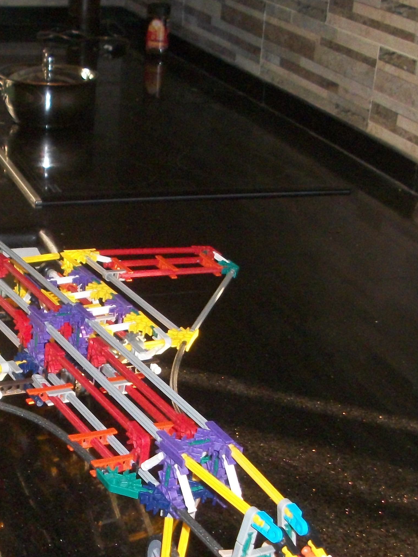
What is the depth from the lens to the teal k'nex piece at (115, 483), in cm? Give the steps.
Edge pixels: (95, 474), (143, 487)
Actual size across the line of sight ≈ 3.3 cm
Apparent size = √((143 − 95)² + (487 − 474)²) = 50 px
Focal length ≈ 1100 px
Depth = focal length × actual size / apparent size = 1100 × 3.3 / 50 = 72.6 cm
